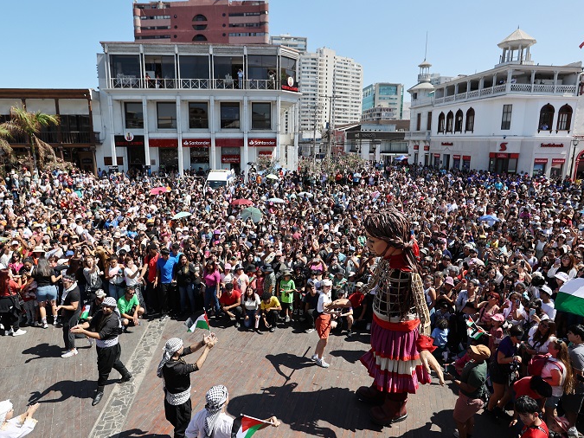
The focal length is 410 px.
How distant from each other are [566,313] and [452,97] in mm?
37250

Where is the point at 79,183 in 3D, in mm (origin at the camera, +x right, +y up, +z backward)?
(-11103, 1826, -20647)

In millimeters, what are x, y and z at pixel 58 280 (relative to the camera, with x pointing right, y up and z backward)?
(-5154, -1343, -8719)

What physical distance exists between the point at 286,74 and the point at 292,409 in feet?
103

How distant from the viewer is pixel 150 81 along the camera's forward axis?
31.4m

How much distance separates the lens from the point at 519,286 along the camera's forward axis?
7.72 meters

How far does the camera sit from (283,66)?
33.4m

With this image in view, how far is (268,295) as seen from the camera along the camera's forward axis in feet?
29.0

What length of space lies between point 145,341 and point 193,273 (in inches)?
71.2

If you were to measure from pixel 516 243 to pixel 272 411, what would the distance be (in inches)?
381

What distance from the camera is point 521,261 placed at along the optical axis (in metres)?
8.89

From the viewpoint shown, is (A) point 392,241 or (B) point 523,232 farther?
(B) point 523,232

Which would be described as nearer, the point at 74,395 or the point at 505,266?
the point at 74,395

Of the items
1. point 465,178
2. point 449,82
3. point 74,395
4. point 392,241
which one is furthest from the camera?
point 449,82

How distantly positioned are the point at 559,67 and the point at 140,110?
3346cm

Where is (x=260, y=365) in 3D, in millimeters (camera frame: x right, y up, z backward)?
(-569, -2631, -7262)

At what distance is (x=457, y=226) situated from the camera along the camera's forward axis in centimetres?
1426

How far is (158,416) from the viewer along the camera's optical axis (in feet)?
18.9

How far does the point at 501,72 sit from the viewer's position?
3425 cm

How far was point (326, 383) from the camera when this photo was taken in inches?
265

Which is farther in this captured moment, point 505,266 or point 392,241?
point 505,266

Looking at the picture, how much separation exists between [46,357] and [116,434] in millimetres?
2948

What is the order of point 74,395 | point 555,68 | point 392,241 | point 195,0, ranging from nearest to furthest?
point 392,241 → point 74,395 → point 555,68 → point 195,0
